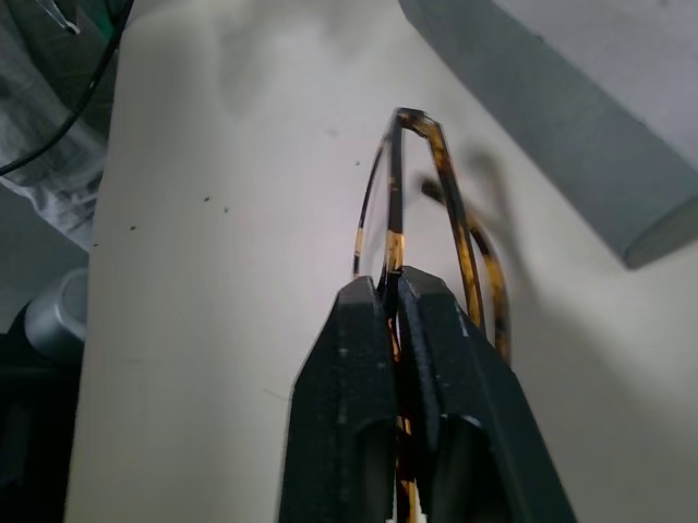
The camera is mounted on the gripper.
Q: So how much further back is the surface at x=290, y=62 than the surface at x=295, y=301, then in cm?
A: 6.9
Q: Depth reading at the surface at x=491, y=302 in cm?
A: 12.2
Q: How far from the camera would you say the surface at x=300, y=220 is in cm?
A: 15.9
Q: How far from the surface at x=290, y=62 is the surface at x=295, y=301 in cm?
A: 13.2
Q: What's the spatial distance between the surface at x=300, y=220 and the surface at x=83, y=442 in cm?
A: 10.5
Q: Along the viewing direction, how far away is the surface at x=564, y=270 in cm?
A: 12.1
